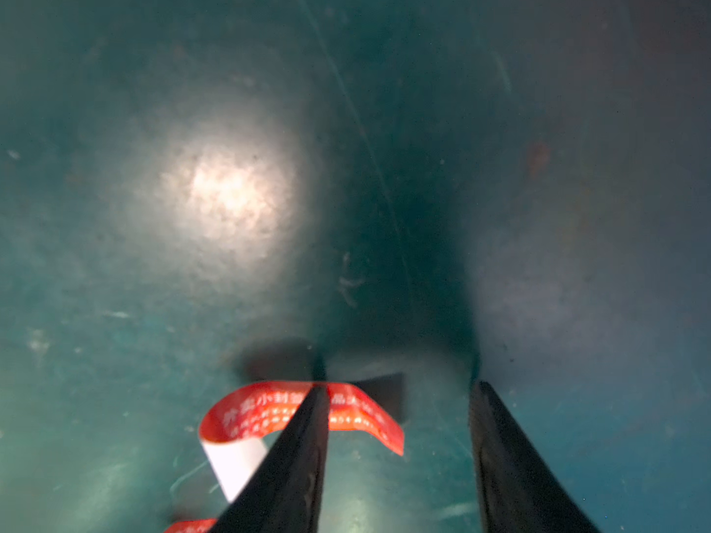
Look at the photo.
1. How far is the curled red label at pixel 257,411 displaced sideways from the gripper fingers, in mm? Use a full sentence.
The TCP must translate sideways to align with the curled red label at pixel 257,411, by 37 millimeters left.
